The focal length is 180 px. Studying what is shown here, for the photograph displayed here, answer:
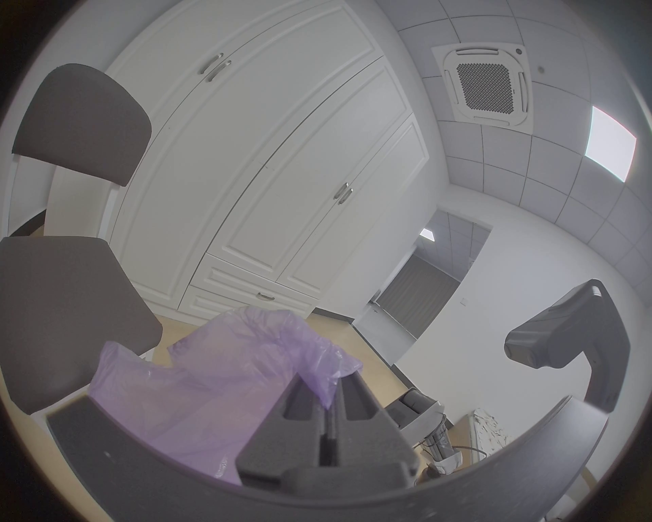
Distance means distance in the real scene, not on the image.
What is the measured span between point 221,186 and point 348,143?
614 millimetres

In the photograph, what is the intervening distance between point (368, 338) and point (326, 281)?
6.623 feet

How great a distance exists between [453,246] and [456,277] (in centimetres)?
177.0

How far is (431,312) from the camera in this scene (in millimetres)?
4842

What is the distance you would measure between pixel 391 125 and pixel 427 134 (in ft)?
4.540

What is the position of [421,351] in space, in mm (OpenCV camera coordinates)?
(1239, 1147, 1942)

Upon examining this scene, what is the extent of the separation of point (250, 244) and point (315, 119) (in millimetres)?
626

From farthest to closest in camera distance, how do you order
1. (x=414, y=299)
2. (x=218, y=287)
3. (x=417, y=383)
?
1. (x=414, y=299)
2. (x=417, y=383)
3. (x=218, y=287)

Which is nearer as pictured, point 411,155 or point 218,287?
point 218,287

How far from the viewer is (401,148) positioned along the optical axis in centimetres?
92.5

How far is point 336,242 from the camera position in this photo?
1041 mm

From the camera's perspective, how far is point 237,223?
2.278ft

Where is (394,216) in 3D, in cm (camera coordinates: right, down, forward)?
(84.8, -56.1, 204.8)

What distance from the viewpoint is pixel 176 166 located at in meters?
0.458

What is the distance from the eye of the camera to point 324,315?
2300 mm

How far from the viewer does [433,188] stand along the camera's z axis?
2.204 metres

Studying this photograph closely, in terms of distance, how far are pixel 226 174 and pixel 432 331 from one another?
2.538 meters

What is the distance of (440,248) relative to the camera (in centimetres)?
469.5

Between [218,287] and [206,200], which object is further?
[218,287]

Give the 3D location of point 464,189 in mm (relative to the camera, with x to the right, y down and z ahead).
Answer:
(2160, -1121, 2177)

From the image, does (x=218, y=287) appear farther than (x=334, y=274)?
No

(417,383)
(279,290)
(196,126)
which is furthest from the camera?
(417,383)

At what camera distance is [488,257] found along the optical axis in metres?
1.774
